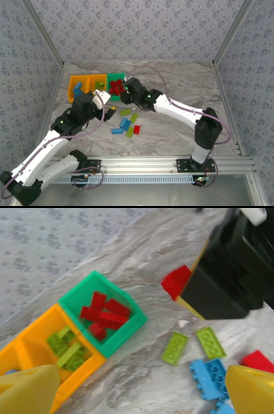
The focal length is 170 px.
For the fingers to point straight at the held red lego at pixel (176, 281), how much horizontal and vertical travel is needed?
Options: right by 3.8 cm; up by 2.3 cm | left by 3.8 cm; down by 2.3 cm | right by 3.8 cm; down by 2.3 cm | left by 3.8 cm; up by 2.3 cm
right by 3.8 cm; up by 2.3 cm

Along the gripper's forward direction, how far do the fingertips have left to the held red lego at pixel (176, 281)?
Options: 90.3 cm | 44.7 cm | 22.1 cm | 11.0 cm
11.0 cm

